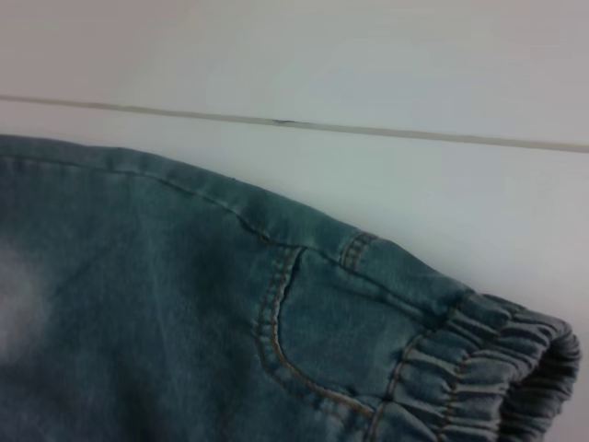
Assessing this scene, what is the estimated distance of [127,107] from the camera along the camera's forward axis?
1.272ft

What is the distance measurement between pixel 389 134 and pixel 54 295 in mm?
214

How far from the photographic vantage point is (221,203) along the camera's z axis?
320mm

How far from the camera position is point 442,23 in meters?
0.357

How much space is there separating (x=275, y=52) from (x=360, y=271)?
18.0 centimetres

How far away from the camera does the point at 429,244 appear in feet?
0.936

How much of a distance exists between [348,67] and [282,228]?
124 millimetres

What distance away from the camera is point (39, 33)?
0.455m

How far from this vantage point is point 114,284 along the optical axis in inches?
12.42

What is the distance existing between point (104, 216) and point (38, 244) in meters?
0.044

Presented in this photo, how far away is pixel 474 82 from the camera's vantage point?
329 mm

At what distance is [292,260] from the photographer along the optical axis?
28.9cm

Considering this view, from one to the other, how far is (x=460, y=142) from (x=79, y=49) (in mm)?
299

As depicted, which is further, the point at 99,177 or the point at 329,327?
the point at 99,177

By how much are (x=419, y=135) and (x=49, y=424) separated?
0.249m

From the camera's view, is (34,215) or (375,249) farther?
(34,215)

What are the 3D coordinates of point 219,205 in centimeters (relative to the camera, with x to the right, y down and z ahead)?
(-4.7, -0.9, 32.1)

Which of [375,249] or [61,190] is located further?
[61,190]

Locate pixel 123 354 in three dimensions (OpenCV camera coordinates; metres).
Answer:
(-0.092, 0.069, 0.294)

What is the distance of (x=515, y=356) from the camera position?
224mm

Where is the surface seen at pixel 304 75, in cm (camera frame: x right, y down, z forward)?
(0.2, -9.5, 36.2)
